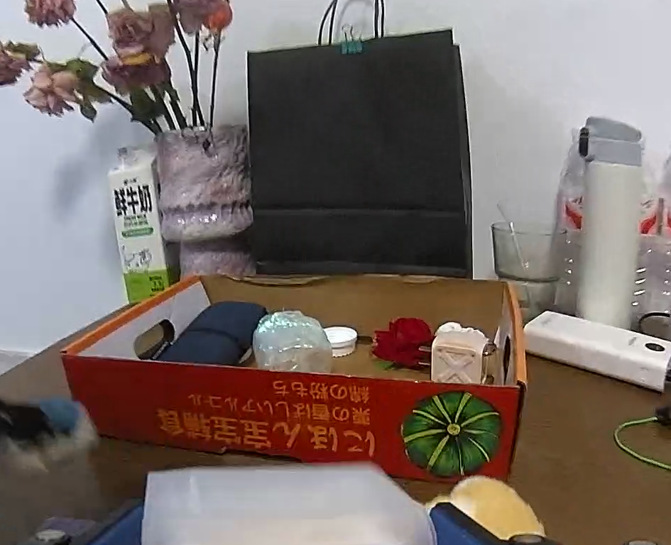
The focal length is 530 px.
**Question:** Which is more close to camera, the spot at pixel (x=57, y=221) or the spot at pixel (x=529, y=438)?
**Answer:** The spot at pixel (x=529, y=438).

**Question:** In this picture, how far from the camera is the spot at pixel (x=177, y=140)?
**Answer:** 62.7 centimeters.

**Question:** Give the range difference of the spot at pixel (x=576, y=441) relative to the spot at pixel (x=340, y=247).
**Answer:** -27.7 centimeters.

